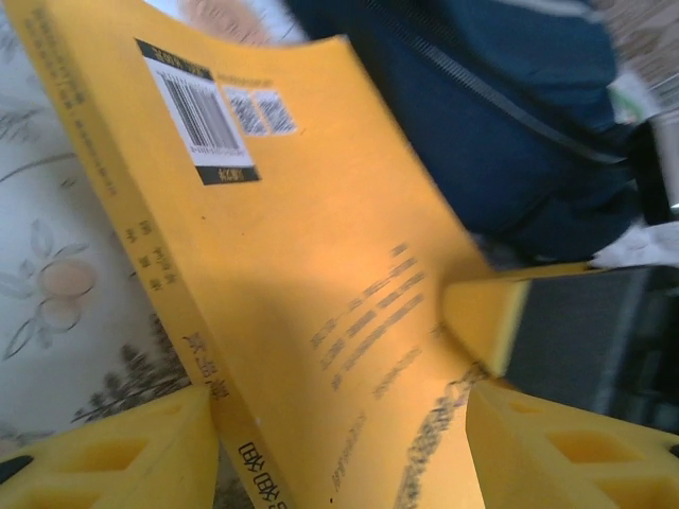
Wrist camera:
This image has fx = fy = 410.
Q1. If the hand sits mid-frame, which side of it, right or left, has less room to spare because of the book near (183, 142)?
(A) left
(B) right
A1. (A)

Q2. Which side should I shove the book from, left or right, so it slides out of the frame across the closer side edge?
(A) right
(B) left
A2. (A)

